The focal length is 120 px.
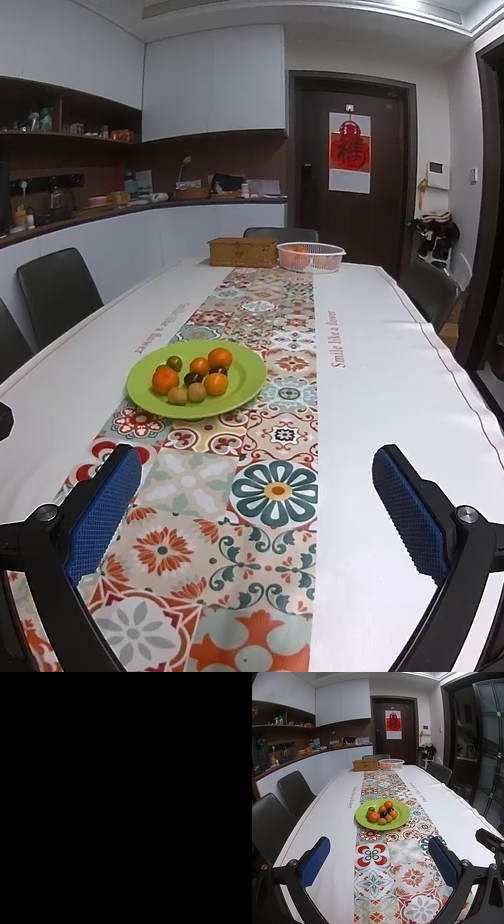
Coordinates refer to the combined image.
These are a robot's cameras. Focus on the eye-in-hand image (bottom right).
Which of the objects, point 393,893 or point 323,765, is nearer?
point 393,893

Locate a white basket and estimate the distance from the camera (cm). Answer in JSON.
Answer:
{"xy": [391, 764], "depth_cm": 111.4}

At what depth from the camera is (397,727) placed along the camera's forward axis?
2246 mm

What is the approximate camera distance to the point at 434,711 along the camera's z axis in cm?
171.6

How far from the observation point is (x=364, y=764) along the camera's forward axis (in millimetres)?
1166

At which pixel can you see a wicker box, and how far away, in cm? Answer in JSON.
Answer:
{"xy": [365, 765], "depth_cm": 116.7}

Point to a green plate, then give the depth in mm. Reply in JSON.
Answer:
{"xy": [401, 820], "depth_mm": 429}

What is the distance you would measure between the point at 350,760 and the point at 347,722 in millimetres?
748

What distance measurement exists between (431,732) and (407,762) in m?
0.91

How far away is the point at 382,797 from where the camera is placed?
0.65 metres

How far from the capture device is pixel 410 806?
1.782ft

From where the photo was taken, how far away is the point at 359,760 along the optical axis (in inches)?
48.50

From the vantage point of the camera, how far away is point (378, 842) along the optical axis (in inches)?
14.21

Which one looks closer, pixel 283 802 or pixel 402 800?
pixel 402 800

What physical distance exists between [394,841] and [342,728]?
92.35 inches

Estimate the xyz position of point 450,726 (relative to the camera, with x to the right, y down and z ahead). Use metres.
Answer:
(1.237, -1.254, 1.496)

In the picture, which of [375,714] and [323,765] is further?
[375,714]

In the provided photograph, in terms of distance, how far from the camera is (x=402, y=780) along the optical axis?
0.87m

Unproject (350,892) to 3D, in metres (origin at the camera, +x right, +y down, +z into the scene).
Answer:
(-0.066, 0.222, 0.212)

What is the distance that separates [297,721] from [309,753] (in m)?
0.78

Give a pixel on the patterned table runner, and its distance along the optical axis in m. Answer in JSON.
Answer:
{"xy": [380, 866], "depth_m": 0.282}
